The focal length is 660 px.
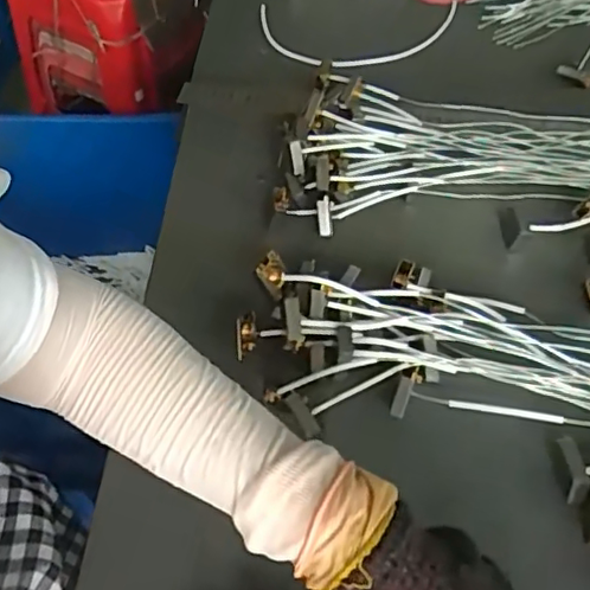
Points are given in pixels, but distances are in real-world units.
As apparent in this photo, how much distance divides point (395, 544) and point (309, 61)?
597mm

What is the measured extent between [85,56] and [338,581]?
1052 millimetres

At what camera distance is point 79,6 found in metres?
1.021

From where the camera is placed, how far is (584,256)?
60.3cm

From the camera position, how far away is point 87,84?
118.8 centimetres

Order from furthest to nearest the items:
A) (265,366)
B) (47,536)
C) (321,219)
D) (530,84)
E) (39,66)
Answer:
(39,66) → (530,84) → (321,219) → (265,366) → (47,536)

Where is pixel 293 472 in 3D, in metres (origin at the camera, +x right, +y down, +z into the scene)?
(-0.002, 0.088, 0.348)

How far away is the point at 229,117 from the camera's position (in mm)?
682

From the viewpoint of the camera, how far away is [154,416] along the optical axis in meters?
0.365

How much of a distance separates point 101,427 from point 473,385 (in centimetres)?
27.9

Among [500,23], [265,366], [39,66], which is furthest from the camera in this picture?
[39,66]

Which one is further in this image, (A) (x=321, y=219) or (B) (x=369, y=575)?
(A) (x=321, y=219)

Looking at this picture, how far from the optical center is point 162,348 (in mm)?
376

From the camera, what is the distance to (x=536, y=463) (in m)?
0.492

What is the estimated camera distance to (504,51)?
2.626 ft

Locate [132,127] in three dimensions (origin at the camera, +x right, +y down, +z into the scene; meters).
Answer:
(-0.229, -0.235, 0.891)

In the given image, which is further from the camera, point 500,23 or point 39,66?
point 39,66

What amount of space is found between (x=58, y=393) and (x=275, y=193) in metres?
0.295

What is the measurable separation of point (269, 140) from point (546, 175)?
274 mm

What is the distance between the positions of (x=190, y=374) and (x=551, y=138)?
49.5 cm

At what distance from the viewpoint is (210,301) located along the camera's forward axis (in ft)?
1.940

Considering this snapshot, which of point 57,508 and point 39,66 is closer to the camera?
point 57,508

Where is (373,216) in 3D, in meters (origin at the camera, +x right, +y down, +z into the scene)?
(0.073, -0.075, 0.619)
